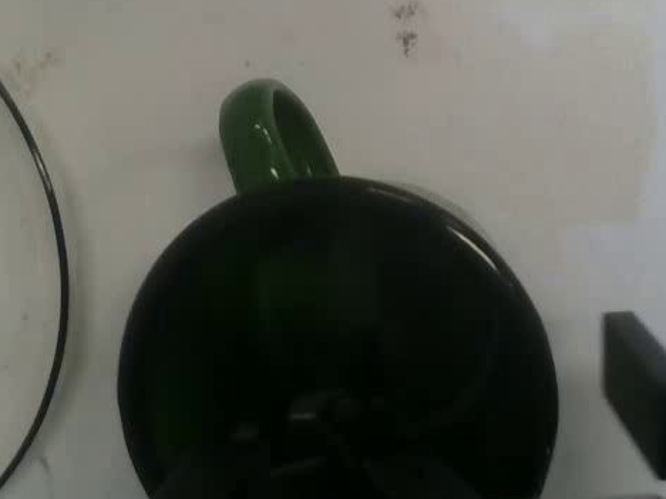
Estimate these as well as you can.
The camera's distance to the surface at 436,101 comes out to 24 cm.
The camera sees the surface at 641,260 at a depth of 23 cm.
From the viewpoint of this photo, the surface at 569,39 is 23 cm away.
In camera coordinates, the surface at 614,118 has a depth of 23 cm.
